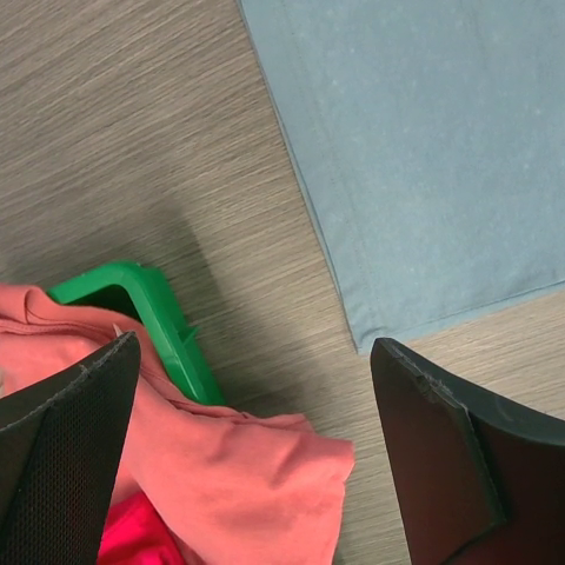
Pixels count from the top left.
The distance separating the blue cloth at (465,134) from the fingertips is one hundred ninety-seven millimetres.
